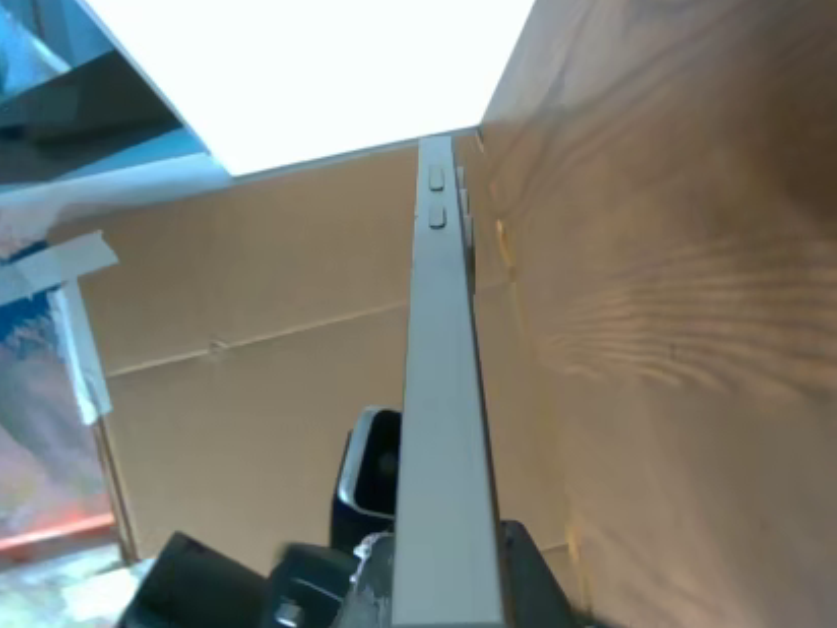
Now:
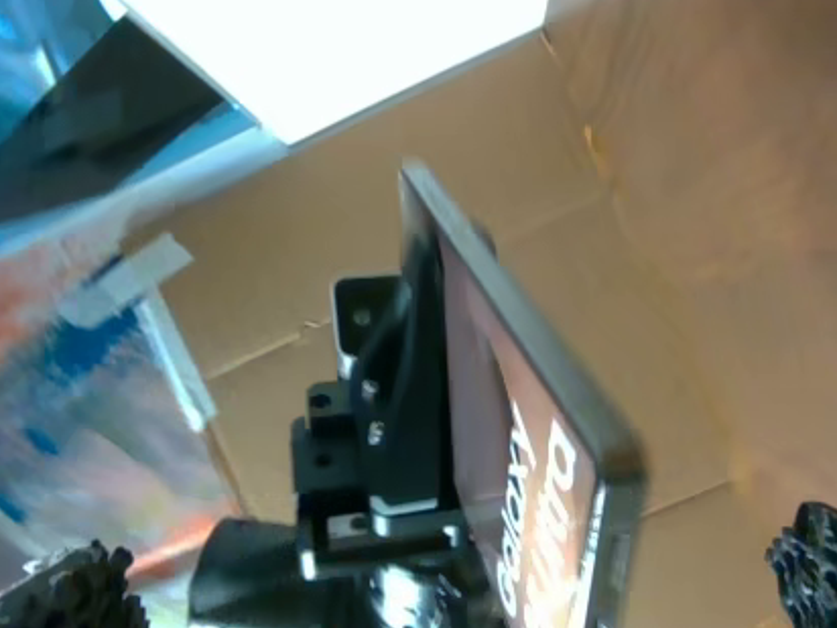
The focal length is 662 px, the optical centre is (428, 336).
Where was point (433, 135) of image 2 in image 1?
[367, 197]
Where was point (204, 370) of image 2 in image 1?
[106, 367]
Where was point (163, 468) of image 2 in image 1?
[45, 454]
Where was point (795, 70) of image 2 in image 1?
[650, 249]
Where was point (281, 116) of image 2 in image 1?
[229, 151]
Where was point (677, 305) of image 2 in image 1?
[547, 389]
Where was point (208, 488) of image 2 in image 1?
[88, 481]
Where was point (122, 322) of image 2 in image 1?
[33, 305]
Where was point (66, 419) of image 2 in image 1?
out of view
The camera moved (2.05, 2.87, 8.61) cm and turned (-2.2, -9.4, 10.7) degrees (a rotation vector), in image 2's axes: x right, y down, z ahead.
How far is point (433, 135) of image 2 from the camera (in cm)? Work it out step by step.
In image 1: (367, 197)
Lens distortion: small
Corrected for the turn = (367, 197) rotated by (2.2, 9.4, -10.7) degrees = (448, 175)
Shift in y = 175 - 135 = 40 px
Pixels from centre = 175 - 336 = -161 px
Depth = (focal length * move down - pixels from centre * move ahead) / shift = (662 * 2.87 - (-161) * 8.61) / 40 = (1899.94 - (-1386.21)) / 40 = 3286.15 / 40 = 82.2 cm
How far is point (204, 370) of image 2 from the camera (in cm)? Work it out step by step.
In image 1: (106, 367)
Lens distortion: small
Corrected for the turn = (106, 367) rotated by (2.2, 9.4, -10.7) degrees = (240, 386)
Shift in x = 240 - 204 = 36 px
Pixels from centre = 240 - 428 = -188 px
Depth = (focal length * move right - pixels from centre * move ahead) / shift = (662 * 2.05 - (-188) * 8.61) / 36 = (1357.1 - (-1618.68)) / 36 = 2975.78 / 36 = 82.7 cm
